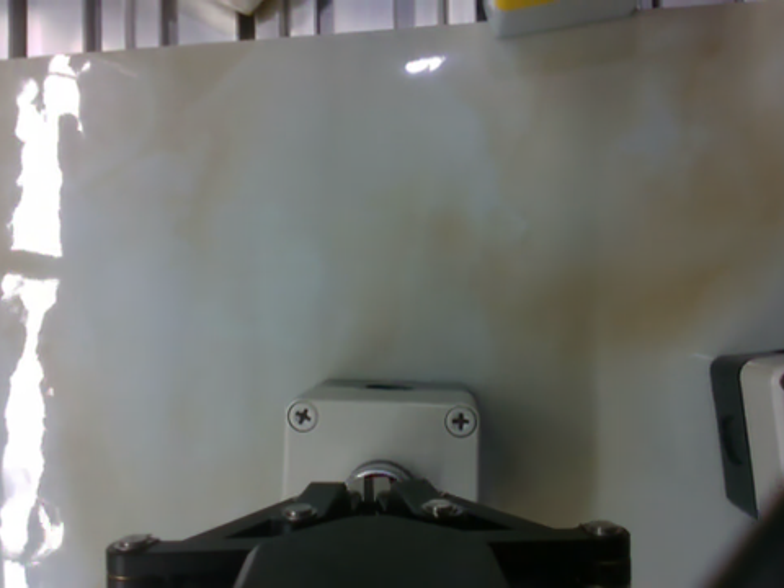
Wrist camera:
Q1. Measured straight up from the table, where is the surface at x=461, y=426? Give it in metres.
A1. around 0.082 m

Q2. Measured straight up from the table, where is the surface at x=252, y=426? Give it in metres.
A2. around 0.000 m

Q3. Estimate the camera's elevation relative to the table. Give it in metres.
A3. around 0.362 m

